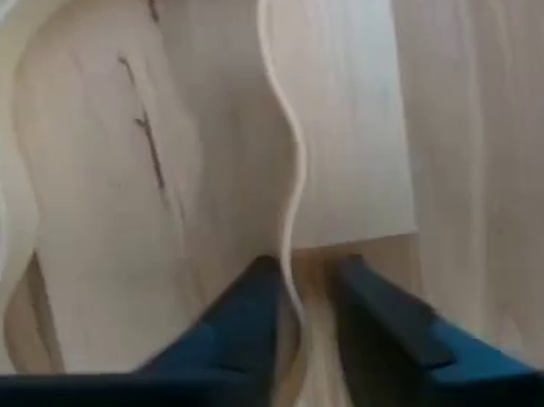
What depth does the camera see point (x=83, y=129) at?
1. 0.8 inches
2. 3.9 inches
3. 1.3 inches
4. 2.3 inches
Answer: 2
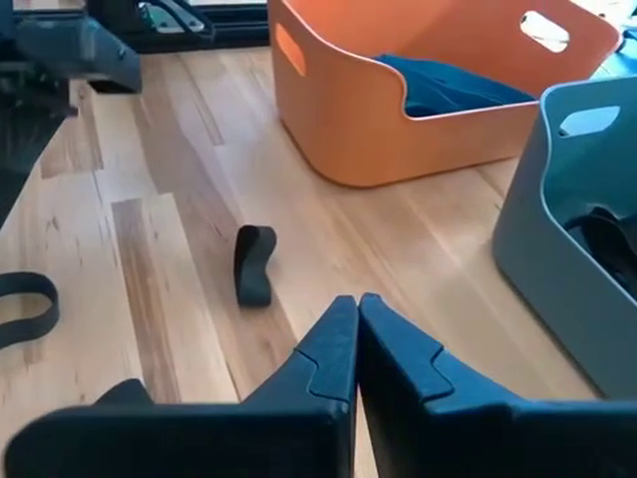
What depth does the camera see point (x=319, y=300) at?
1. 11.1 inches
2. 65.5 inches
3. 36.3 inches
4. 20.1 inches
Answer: 1
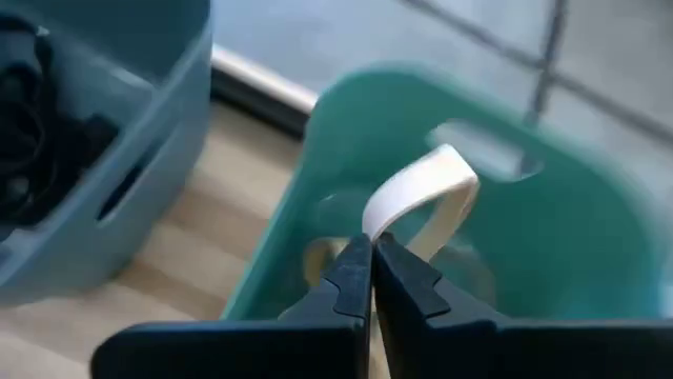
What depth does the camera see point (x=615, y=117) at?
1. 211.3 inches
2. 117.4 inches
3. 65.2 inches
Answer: 3
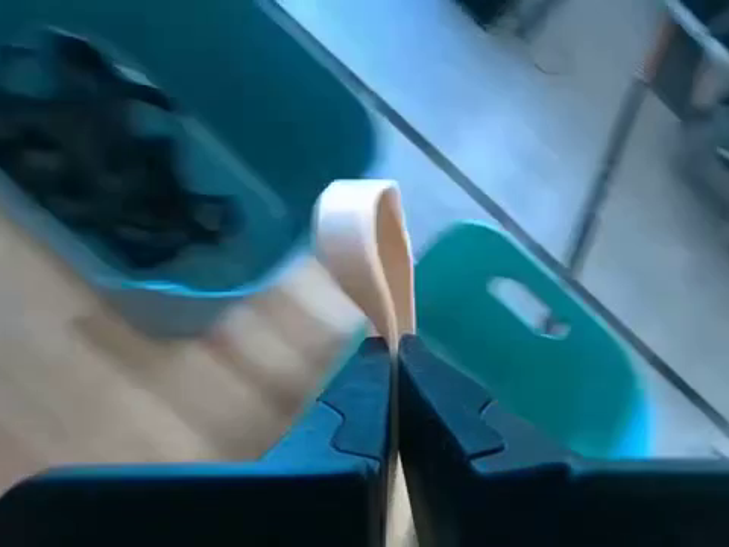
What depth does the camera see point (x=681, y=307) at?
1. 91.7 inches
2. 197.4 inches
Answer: 1
